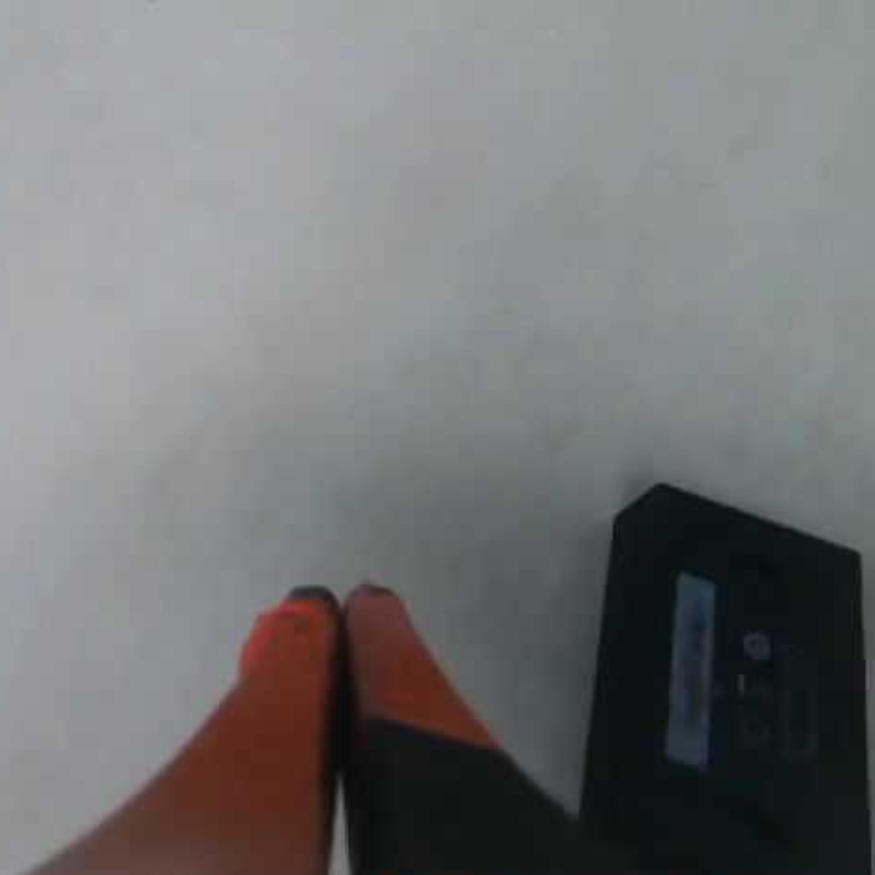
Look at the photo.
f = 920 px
The up/down move of the end effector in its own frame that lines it up with the box near <733, 696> is 0.050m down.
Relative to the gripper, the box near <733, 696> is on the right.
